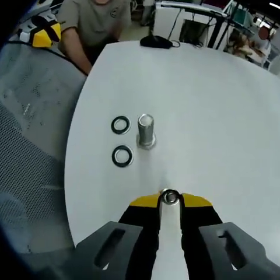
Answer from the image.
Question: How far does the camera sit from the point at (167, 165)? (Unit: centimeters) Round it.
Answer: That's 19cm.

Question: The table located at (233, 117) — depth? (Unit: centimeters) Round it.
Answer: Estimated at 22cm.

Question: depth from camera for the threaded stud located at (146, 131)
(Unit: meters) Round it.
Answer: The camera is 0.15m from the threaded stud located at (146, 131).

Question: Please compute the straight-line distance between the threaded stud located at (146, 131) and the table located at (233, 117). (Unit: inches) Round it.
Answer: The distance is about 8in.

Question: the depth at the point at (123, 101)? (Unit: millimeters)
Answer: 244mm or so.

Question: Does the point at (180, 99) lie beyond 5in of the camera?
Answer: yes

